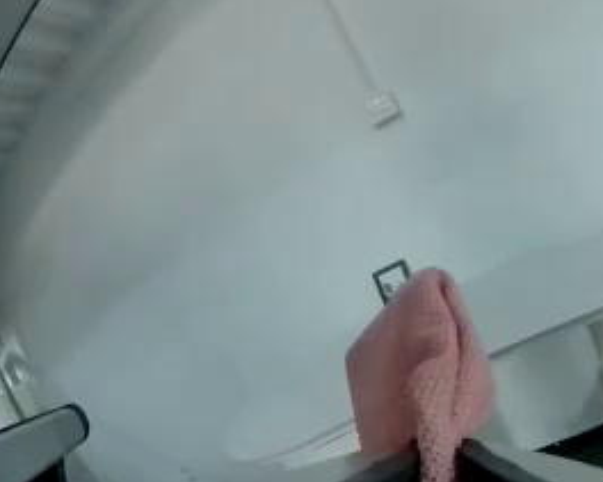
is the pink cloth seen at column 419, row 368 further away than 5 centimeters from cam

Yes.

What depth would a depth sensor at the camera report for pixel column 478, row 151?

86.6 centimeters.

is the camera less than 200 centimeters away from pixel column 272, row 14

Yes.

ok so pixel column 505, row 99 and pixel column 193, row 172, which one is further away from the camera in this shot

Pixel column 193, row 172.

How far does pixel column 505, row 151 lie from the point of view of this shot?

82.8 centimeters.

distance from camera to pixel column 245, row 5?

118.3 centimeters.

